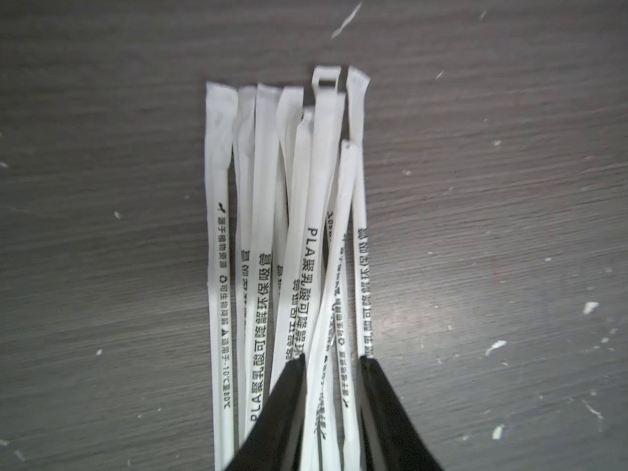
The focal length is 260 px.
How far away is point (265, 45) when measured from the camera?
0.446 feet

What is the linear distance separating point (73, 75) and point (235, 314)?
13.7cm

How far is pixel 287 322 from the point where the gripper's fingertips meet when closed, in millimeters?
54

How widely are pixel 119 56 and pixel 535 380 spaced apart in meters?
0.31

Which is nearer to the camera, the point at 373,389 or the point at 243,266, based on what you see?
the point at 373,389

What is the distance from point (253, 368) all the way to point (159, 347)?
53mm

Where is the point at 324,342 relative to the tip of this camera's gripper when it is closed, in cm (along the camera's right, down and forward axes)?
(0.1, 0.9, 5.4)

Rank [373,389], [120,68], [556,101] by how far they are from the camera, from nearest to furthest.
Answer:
1. [373,389]
2. [120,68]
3. [556,101]

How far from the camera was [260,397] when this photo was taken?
0.15m

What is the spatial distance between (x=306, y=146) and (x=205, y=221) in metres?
0.07

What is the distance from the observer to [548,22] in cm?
14.7

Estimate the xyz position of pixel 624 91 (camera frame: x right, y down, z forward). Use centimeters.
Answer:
(20.2, -8.8, 15.6)

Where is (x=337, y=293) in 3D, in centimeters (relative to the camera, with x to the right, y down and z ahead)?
(1.4, 3.1, 15.2)

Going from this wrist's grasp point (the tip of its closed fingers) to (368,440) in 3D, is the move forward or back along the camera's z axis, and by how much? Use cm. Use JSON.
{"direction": "back", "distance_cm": 3.1}

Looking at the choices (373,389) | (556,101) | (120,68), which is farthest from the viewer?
(556,101)

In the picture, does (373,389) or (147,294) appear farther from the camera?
(147,294)

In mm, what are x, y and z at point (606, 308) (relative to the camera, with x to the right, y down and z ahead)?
(205, 48, 174)

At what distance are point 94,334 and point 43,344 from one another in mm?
24

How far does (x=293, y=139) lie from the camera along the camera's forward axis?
0.14 meters

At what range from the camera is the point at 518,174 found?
15.6 cm

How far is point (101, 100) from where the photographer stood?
0.13 metres

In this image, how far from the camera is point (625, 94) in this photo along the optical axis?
15.6 cm

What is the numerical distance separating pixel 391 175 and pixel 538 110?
0.10 metres

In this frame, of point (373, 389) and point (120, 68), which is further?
point (120, 68)

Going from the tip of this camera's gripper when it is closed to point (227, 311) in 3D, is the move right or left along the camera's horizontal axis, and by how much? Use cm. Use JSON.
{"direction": "left", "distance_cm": 5.2}

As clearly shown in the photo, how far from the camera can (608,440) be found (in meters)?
0.19

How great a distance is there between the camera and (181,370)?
15.4 centimetres
